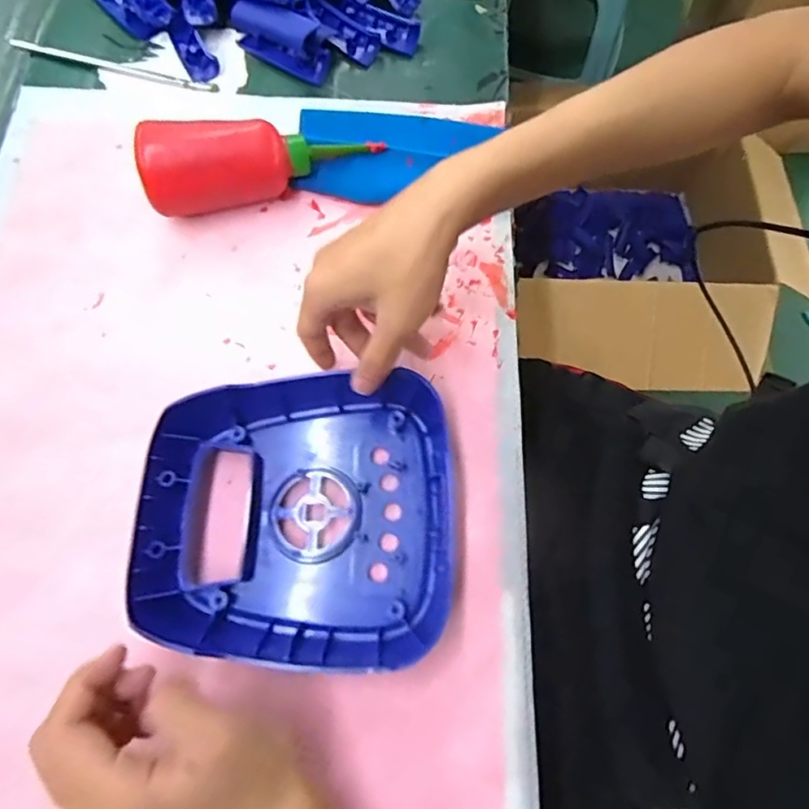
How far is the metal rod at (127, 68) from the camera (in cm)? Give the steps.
Edge pixels: (8, 43), (217, 91)
Physical span ~ 18.1 cm
Span in pixels = sqrt((217 - 8)**2 + (91 - 43)**2) = 214 px
Focal length ~ 580 px
Depth = focal length * physical span / span in pixels = 580 * 18.1 / 214 = 49.1 cm
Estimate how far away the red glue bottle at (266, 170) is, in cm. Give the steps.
Edge pixels: (133, 152), (386, 149)
Physical span ~ 18.9 cm
Span in pixels = sqrt((386 - 133)**2 + (152 - 149)**2) = 253 px
Depth = focal length * physical span / span in pixels = 580 * 18.9 / 253 = 43.3 cm
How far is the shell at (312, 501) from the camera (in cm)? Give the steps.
Edge pixels: (134, 521), (460, 521)
Physical span ~ 19.7 cm
Span in pixels = 460 - 134 = 326 px
Depth = focal length * physical span / span in pixels = 580 * 19.7 / 326 = 35.0 cm
